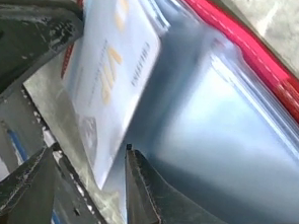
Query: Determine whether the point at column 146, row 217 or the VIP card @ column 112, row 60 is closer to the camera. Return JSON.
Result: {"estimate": "point at column 146, row 217"}
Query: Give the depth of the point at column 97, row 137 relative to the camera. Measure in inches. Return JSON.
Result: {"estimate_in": 6.7}
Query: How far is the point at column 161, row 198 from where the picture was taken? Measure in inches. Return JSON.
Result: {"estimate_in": 3.8}
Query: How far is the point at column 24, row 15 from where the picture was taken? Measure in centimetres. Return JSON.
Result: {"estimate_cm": 16.3}
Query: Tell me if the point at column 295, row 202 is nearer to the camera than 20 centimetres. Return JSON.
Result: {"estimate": true}
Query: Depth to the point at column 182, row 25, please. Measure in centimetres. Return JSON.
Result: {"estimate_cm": 11.4}
